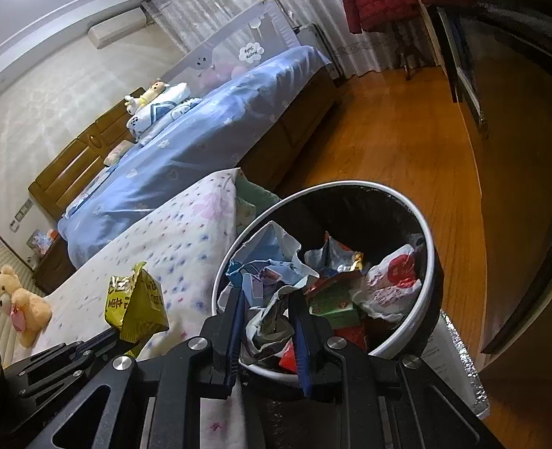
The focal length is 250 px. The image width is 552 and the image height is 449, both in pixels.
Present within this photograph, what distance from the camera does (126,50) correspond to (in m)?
2.198

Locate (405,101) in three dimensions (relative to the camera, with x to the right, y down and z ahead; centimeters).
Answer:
(81.9, -77.2, 130.0)

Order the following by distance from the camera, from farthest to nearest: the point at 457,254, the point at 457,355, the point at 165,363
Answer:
the point at 457,254 > the point at 457,355 > the point at 165,363

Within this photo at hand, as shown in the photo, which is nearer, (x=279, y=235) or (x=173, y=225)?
(x=279, y=235)

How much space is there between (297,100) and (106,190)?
1036 mm

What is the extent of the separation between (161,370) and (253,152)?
1007 mm

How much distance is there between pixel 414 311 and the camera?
0.133 m

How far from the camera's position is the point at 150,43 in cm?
242.1

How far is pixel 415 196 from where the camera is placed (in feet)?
2.610

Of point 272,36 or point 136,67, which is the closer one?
point 272,36

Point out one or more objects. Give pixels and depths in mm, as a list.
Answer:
- crumpled bluish wrapper (271,264): 135 mm
- bin (428,244): 158 mm

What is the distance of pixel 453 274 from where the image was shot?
1.794ft

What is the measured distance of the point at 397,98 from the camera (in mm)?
1372

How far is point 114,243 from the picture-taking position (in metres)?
0.460

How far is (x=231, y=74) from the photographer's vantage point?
1904 mm

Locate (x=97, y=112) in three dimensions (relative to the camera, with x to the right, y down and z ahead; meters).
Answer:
(-1.956, -1.269, 2.086)

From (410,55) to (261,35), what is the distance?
1247 mm

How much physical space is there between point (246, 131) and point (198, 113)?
20.5cm
